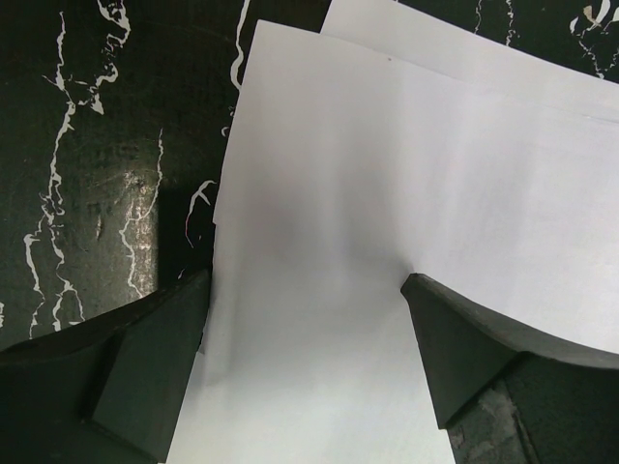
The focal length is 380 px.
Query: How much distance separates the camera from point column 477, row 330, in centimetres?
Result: 9.1 centimetres
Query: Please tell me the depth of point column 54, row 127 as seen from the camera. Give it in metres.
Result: 0.132 metres
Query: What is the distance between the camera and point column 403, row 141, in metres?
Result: 0.151 metres
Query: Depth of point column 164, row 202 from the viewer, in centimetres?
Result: 14.4 centimetres
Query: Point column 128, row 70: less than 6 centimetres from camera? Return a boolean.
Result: false
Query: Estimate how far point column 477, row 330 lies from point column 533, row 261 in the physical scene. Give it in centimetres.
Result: 10.4 centimetres
